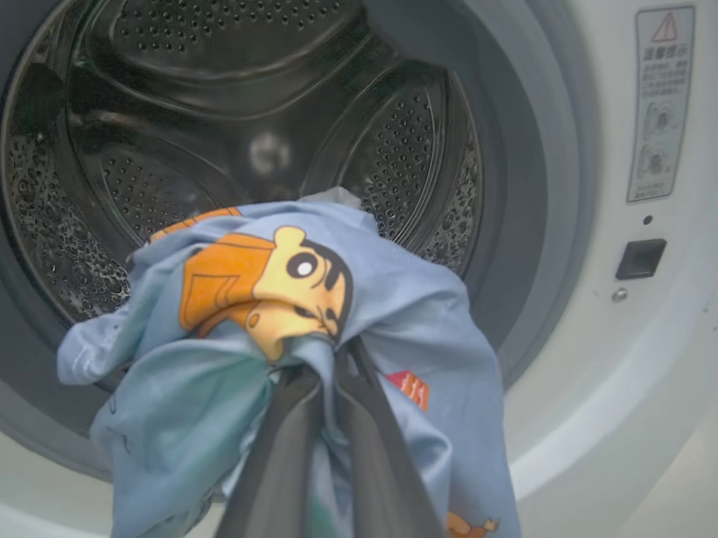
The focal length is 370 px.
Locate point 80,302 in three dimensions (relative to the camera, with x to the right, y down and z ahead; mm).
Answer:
(-208, 26, 250)

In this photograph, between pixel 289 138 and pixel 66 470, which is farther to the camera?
pixel 289 138

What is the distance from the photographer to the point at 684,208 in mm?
184

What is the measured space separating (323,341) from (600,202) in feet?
0.51

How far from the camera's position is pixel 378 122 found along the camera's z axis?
402mm

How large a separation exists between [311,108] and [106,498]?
37.7cm

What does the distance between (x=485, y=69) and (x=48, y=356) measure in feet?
0.89

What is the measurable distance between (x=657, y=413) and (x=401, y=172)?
0.31m

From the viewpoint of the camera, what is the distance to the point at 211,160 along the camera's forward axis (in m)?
0.40

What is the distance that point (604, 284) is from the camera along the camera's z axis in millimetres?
202

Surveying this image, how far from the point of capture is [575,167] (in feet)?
0.52

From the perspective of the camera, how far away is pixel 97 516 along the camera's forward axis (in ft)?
0.73

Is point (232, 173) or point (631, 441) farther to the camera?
point (232, 173)

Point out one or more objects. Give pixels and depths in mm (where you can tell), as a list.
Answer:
- grey gasket [530, 186]: 169 mm
- washing machine [665, 359]: 219 mm
- clothes [259, 284]
- perforated steel drum [200, 135]: 382 mm

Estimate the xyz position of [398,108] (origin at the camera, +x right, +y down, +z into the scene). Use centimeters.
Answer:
(4.1, -16.9, 39.0)

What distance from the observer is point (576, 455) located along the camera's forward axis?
0.25m

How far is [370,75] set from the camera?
36.8 cm

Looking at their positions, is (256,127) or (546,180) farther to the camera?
(256,127)
